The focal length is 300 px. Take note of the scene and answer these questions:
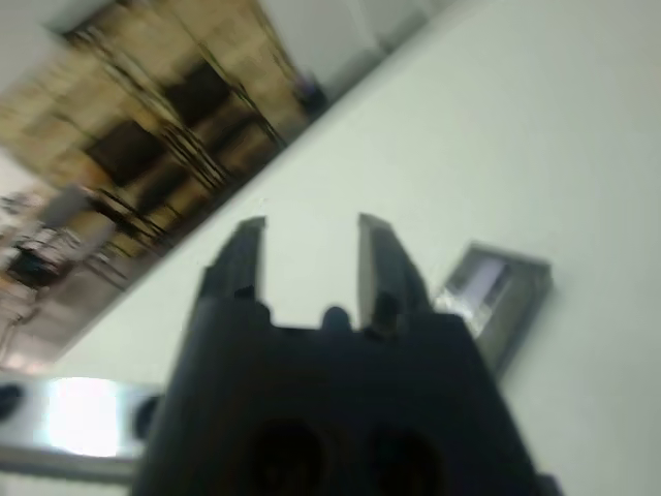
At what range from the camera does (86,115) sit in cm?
208.3

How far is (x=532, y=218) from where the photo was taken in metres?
0.259

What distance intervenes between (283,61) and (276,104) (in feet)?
1.003

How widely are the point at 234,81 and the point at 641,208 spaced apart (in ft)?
8.326

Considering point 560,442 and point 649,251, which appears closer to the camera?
point 560,442

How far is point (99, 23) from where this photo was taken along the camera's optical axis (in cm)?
189.2

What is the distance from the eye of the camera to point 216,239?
1.688 feet

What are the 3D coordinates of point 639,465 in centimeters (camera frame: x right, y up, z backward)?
(16.5, -10.9, -14.1)

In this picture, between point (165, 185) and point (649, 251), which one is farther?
point (165, 185)

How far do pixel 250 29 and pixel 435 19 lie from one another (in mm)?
1386

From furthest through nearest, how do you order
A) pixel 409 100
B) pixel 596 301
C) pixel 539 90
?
pixel 409 100 > pixel 539 90 > pixel 596 301

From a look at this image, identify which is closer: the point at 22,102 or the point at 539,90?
the point at 539,90

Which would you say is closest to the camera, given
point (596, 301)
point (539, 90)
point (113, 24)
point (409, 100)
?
point (596, 301)

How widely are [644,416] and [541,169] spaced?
0.215 m

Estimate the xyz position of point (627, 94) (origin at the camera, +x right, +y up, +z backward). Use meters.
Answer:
(0.312, 0.153, -0.288)

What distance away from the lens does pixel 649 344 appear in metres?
0.169

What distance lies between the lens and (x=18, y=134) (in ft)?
6.565

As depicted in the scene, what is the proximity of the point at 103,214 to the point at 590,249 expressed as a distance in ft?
7.040

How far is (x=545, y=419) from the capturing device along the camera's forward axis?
0.176 m

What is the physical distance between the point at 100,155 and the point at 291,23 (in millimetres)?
1592

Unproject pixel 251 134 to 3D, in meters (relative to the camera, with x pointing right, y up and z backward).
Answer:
(-0.442, 0.834, -2.214)

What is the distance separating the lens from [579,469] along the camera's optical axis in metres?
0.155

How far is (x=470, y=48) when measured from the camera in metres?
0.501
